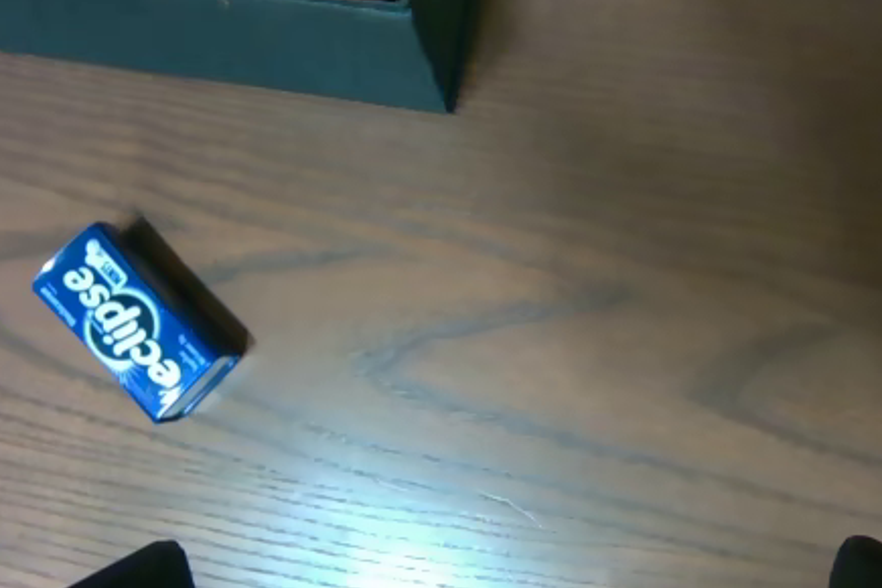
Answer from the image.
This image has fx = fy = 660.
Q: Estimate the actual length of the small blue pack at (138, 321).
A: Around 79 mm.
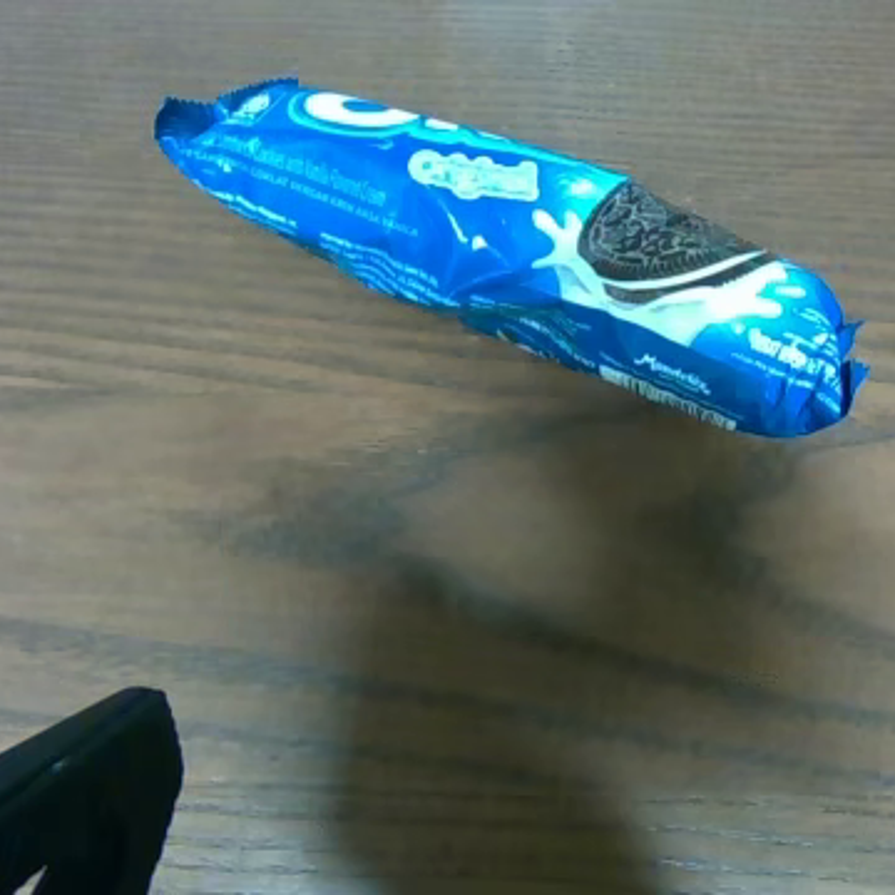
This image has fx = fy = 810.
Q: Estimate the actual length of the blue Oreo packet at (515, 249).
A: Around 184 mm.
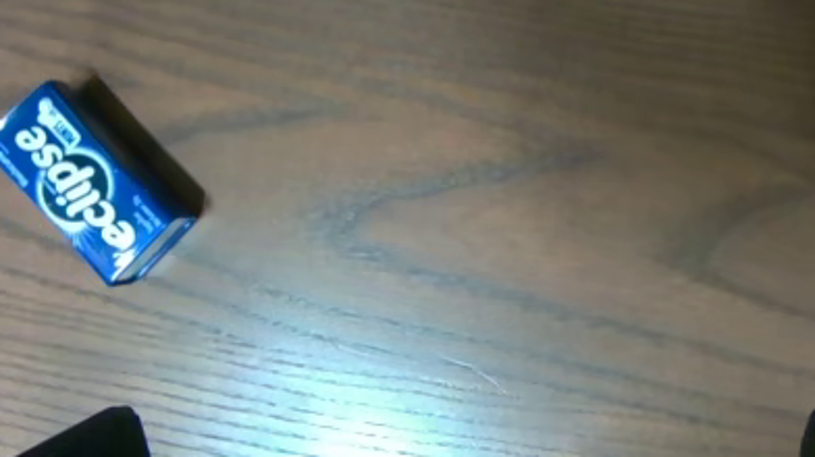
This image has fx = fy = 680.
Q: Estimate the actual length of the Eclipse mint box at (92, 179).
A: Around 78 mm.
